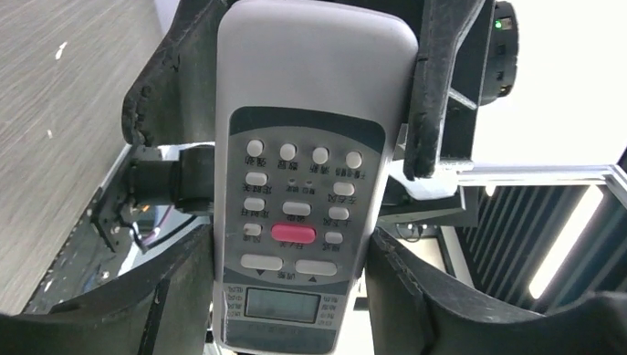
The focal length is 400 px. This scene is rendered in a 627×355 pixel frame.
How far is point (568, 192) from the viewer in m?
3.327

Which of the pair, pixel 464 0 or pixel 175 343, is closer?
pixel 175 343

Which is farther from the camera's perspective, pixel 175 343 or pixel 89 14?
pixel 89 14

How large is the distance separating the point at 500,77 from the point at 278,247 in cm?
17.4

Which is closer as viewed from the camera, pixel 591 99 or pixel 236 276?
pixel 236 276

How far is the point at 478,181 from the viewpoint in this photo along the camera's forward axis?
912mm

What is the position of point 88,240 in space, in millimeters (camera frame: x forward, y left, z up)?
(434, 256, -72)

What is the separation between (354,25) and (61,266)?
1.350ft

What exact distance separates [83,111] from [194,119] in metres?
0.374

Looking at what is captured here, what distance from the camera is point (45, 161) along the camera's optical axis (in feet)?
1.200

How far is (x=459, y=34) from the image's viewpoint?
0.364ft

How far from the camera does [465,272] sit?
4.808m

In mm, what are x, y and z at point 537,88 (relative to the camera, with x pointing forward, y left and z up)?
(781, -432, 173)

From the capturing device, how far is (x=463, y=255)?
4.929 meters

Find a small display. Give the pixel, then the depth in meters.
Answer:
[282, 305], 0.136 meters

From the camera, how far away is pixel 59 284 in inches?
15.00

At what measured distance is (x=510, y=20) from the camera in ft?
0.731

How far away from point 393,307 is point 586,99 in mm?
896
